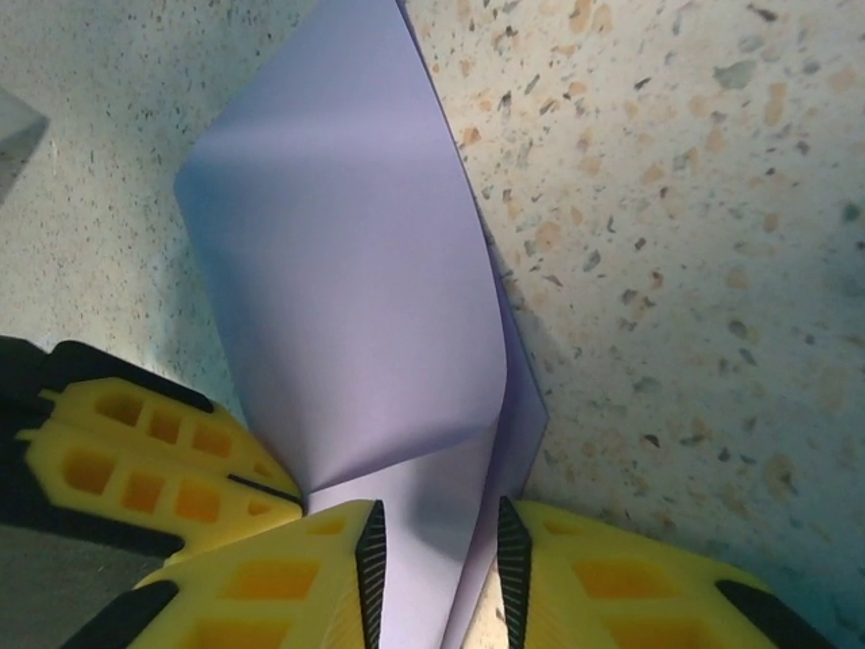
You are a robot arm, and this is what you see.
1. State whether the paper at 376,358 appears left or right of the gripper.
left
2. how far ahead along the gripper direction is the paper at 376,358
Roughly 3.5 centimetres ahead of the tips.
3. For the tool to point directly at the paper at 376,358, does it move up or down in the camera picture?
Nudge it up.
